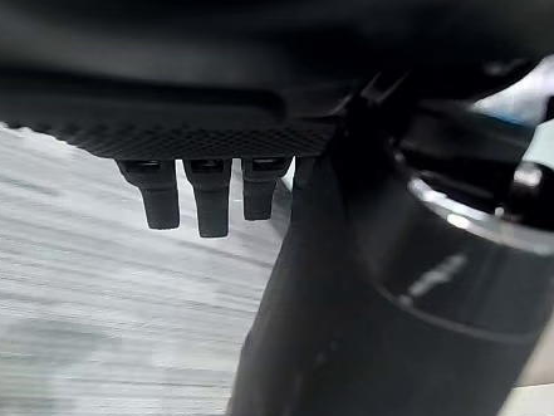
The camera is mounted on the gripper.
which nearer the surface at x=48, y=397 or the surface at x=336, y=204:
The surface at x=336, y=204.
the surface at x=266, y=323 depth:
8.8 cm.
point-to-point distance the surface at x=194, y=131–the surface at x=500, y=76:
5.2 cm.
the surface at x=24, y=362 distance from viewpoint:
49.3 cm.
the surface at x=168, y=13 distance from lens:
4.6 cm.
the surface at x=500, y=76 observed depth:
6.0 cm.
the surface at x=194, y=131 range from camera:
7.3 cm.
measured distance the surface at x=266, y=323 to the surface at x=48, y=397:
55.9 cm.
